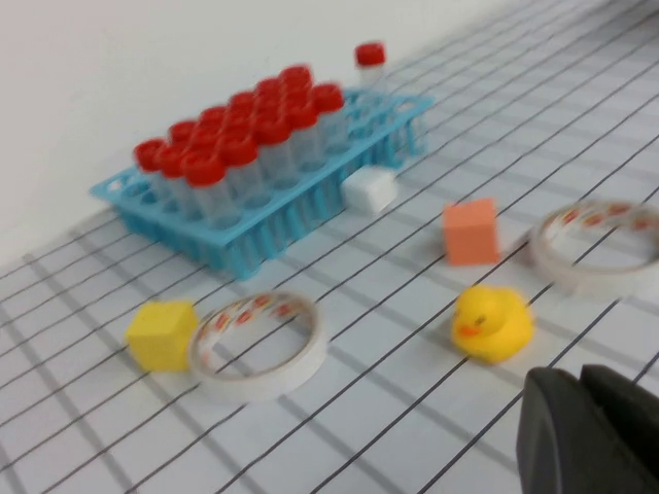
If I'm looking through this camera, how far away is the blue test-tube rack at pixel (x=124, y=190) in mm? Use a full sentence. The blue test-tube rack at pixel (x=124, y=190) appears at a camera distance of 571 millimeters.
the depth at pixel (x=591, y=51) in mm? Use a full sentence. As far as I can tell, pixel (x=591, y=51) is 814 millimeters from the camera.
By how much does the camera's distance to pixel (x=84, y=188) exceed its distance to pixel (x=642, y=271) in mm? Use a full sentence. The camera's distance to pixel (x=84, y=188) is greater than its distance to pixel (x=642, y=271) by 242 millimeters.
What's the distance to pixel (x=284, y=128) from the camera position in mm? Use a full sentence. From the viewpoint of this photo, pixel (x=284, y=128) is 483 millimeters away.
the depth at pixel (x=171, y=438) in mm? Use a full sentence. Looking through the camera, pixel (x=171, y=438) is about 379 millimeters away.
